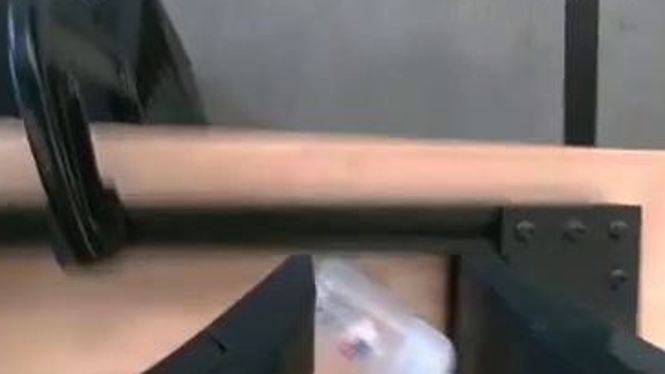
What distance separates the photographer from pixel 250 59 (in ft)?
3.518

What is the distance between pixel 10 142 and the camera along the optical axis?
0.231 m

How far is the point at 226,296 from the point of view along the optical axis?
0.246m

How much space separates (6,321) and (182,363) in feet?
0.681

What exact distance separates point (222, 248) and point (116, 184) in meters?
0.052

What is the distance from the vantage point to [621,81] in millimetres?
1168

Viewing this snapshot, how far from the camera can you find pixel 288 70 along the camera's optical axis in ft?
3.550

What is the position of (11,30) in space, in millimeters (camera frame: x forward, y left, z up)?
(190, 103, 50)

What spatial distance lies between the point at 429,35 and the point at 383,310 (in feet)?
3.134

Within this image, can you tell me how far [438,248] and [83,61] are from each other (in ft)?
0.519

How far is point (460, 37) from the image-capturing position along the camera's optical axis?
3.689ft

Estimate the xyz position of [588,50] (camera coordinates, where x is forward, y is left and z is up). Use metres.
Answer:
(1.160, -0.508, 0.270)

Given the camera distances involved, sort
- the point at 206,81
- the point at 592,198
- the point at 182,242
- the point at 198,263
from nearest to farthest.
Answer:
1. the point at 182,242
2. the point at 198,263
3. the point at 592,198
4. the point at 206,81

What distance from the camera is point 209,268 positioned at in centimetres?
24.4

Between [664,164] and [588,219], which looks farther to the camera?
[664,164]

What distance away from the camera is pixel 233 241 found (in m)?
0.225

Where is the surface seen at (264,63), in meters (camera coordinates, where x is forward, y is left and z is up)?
(1.076, 0.122, 0.225)

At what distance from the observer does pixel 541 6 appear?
3.756 feet

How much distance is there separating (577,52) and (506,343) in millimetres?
1202

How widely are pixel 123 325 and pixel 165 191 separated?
2.25 inches

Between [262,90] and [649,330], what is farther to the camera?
[262,90]

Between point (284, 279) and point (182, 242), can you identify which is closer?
point (284, 279)

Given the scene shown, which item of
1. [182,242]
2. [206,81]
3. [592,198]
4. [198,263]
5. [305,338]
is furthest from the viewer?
[206,81]
